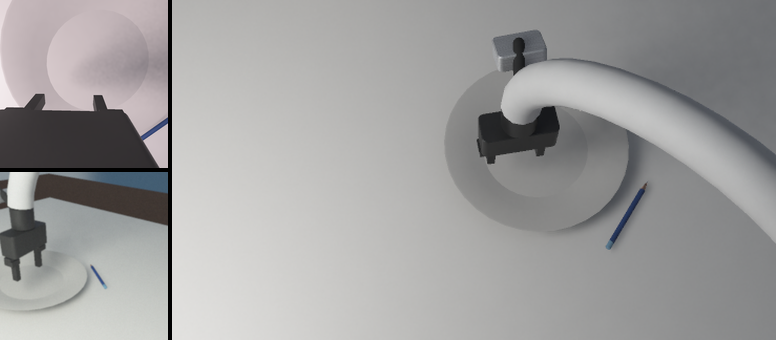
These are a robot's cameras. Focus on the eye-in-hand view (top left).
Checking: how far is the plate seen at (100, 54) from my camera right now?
176 mm
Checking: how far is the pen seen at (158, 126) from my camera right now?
222 mm
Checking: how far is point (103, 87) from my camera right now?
194 mm
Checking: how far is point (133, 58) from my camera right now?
180 mm
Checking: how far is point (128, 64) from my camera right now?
183 mm
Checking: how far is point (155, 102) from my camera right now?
195 mm
